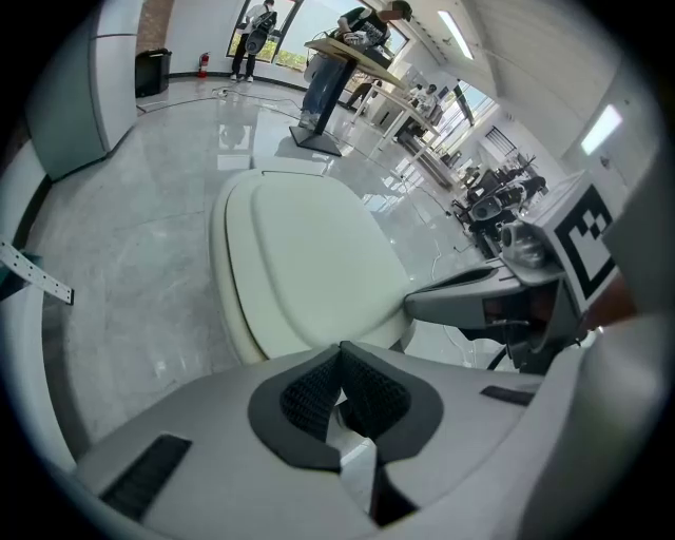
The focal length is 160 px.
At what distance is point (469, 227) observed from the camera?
2015 millimetres

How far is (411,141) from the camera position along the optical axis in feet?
10.951

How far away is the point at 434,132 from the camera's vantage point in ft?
5.426

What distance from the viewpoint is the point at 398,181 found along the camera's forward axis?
1.483m

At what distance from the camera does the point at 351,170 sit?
3.631ft

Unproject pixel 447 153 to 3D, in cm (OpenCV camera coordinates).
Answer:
(337.5, -381.8, 400.5)

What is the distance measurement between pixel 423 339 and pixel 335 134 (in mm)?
1947

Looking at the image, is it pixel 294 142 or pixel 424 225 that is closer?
pixel 294 142

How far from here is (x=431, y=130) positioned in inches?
64.24

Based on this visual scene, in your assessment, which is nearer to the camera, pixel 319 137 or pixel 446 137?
pixel 319 137

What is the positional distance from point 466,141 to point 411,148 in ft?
7.823

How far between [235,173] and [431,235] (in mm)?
1435

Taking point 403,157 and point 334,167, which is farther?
point 403,157

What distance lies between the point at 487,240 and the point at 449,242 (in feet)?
3.681

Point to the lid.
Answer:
[306, 264]

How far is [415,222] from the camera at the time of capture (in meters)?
1.209

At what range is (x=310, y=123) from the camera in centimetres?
106.1

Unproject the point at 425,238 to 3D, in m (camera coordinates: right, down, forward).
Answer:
(0.638, -0.245, 1.168)
